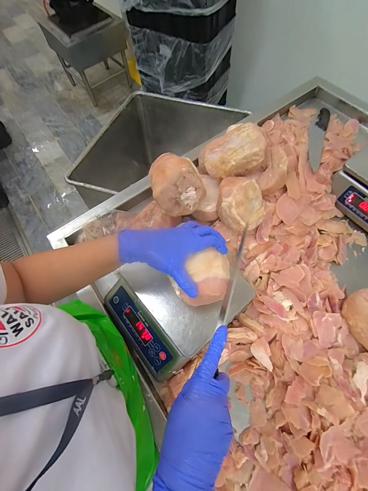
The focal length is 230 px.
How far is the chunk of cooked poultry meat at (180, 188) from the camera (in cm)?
53.6
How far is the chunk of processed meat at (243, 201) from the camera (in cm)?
56.0
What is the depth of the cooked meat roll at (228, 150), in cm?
55.3
